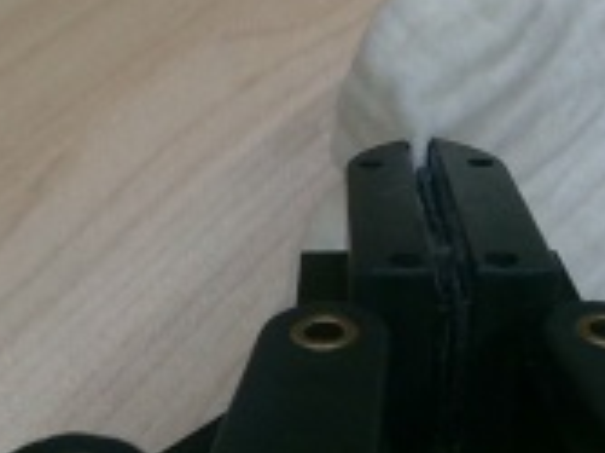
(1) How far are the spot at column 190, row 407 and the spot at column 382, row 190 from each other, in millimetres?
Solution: It comes to 72 mm.
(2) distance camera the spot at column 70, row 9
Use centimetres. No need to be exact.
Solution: 19 cm.
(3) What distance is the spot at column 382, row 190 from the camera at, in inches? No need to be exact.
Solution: Maybe 4 in.
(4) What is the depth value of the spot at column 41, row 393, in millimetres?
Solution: The spot at column 41, row 393 sits about 155 mm away.
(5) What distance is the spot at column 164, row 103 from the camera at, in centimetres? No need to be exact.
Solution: 18 cm.
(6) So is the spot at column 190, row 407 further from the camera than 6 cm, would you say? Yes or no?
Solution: yes
